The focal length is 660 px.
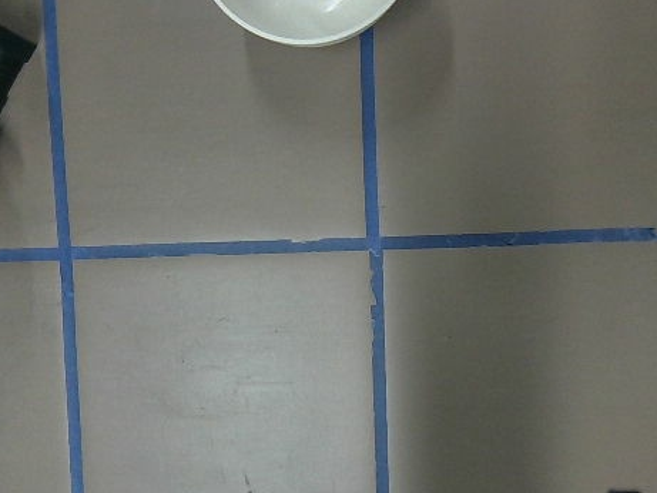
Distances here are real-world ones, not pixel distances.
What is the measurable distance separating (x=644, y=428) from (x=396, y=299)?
209mm

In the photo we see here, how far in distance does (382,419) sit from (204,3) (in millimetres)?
342

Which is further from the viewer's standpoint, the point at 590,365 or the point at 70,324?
the point at 70,324

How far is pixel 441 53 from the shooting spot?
491 mm

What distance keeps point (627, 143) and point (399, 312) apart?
20.8 cm

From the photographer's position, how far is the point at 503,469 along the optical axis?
49.5cm

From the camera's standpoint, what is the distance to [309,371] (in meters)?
0.51

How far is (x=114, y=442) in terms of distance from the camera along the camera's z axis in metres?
0.52

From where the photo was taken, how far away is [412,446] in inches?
19.70

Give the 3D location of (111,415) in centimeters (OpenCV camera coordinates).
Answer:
(-16.9, 13.2, 51.8)

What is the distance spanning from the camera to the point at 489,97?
1.604 ft

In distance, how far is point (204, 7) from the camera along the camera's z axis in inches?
19.81

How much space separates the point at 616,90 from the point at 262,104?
26.0cm

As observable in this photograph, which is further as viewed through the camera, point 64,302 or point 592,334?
point 64,302

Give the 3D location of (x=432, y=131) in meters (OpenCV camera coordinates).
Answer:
(0.077, -0.085, 0.493)

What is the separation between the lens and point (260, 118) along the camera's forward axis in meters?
0.50

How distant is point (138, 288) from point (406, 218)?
21.3cm

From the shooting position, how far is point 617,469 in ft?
1.60

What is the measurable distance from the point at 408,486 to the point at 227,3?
374mm

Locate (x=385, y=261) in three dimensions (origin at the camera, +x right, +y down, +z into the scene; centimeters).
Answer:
(4.3, 1.1, 49.8)
